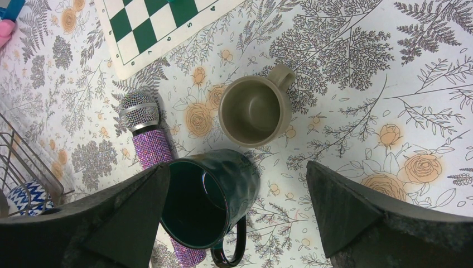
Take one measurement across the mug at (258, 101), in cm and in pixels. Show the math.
Actual size: about 6.2 cm
Endpoints: (249, 76), (272, 140)
Apparent size = sqrt((272 - 249)^2 + (140 - 76)^2) = 68 px
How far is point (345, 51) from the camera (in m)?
0.230
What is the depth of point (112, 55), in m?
0.370
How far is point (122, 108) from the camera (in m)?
0.306
